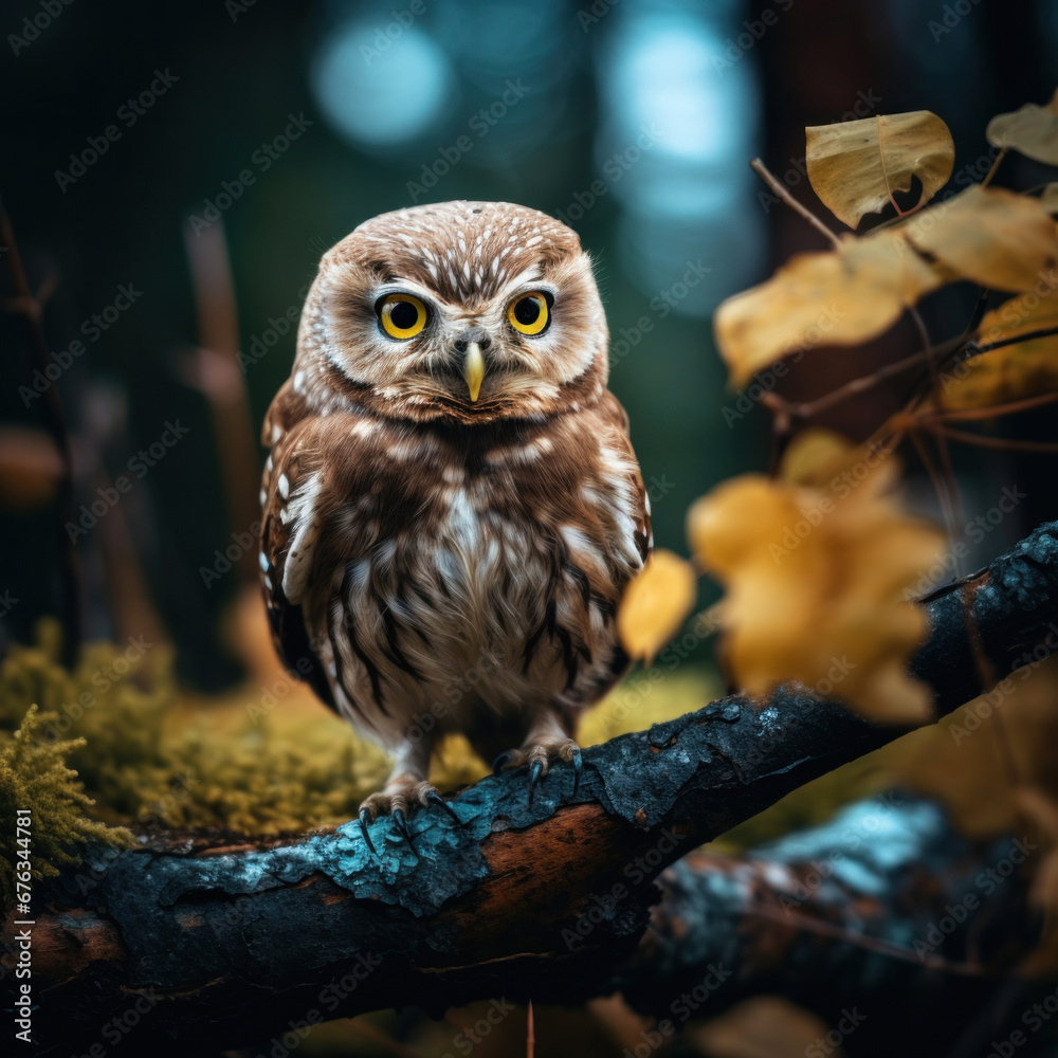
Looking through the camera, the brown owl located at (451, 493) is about 33.1 centimetres away.
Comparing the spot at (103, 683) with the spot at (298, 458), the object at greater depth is the spot at (103, 683).
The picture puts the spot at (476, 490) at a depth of 33.2 centimetres.
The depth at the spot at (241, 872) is 29.9 centimetres.
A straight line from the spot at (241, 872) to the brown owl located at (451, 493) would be 12.6 centimetres long.
